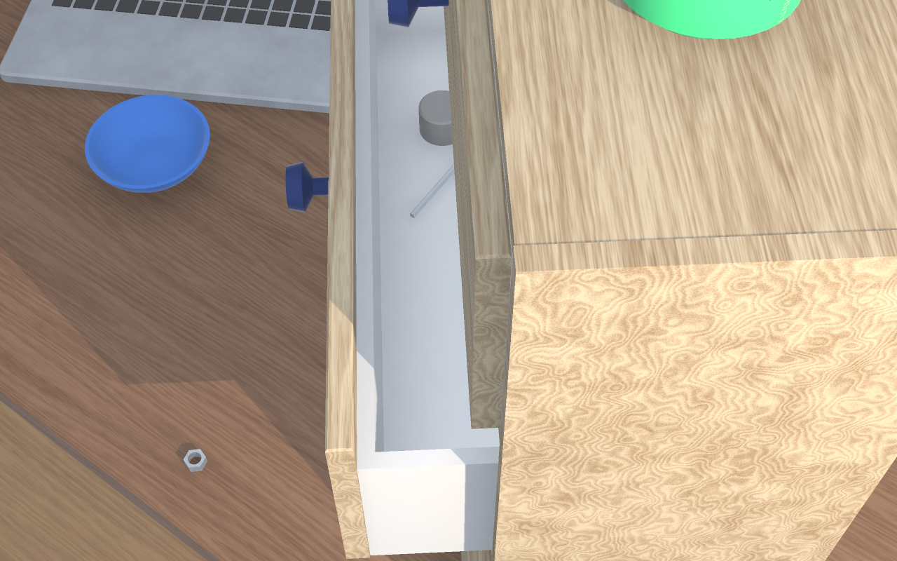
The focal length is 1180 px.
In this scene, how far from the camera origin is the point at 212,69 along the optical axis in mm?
980

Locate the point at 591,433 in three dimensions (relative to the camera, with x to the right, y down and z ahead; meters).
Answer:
(0.056, 0.060, 0.463)

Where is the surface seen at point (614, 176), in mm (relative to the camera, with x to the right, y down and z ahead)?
(55, -34, 392)

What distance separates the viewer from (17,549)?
1.70 meters

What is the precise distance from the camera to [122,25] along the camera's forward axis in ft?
3.31

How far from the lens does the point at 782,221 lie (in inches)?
15.01

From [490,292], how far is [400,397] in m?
0.25

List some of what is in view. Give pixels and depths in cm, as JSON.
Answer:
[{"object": "nut", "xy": [191, 456], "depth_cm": 79.0}]

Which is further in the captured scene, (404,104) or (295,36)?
(295,36)

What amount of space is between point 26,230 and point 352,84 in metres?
0.40

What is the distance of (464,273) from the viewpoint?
1.596ft

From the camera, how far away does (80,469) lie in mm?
1770

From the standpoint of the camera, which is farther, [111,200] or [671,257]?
[111,200]

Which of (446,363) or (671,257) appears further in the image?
(446,363)

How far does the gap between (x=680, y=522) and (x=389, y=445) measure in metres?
0.17

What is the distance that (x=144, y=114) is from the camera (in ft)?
3.11

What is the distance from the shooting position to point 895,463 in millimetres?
788

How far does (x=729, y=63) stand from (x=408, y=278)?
0.31 m
